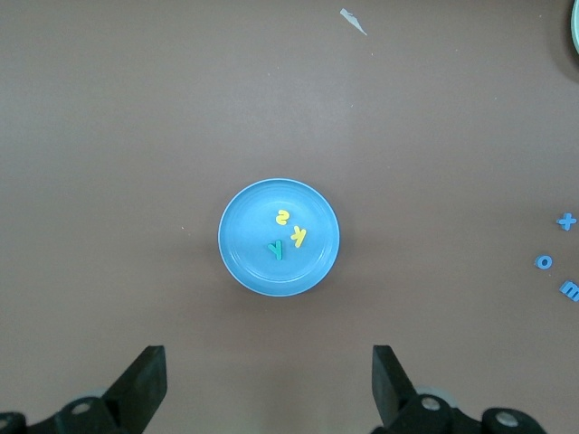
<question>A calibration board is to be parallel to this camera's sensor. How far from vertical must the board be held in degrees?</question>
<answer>82</answer>
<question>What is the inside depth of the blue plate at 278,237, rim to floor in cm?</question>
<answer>1.9</answer>
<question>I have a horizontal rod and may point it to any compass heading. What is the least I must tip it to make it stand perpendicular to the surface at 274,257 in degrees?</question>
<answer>85</answer>
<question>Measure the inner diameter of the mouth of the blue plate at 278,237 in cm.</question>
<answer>18.5</answer>
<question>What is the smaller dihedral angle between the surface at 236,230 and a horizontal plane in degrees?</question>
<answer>19</answer>
